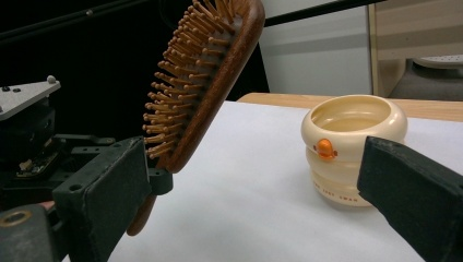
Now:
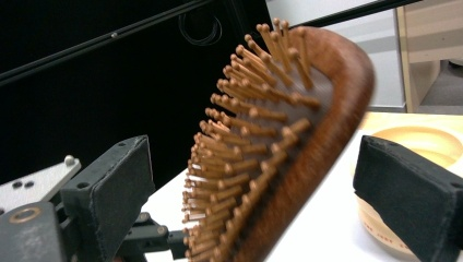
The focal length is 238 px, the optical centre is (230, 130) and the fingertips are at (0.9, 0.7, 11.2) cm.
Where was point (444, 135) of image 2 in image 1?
[379, 103]
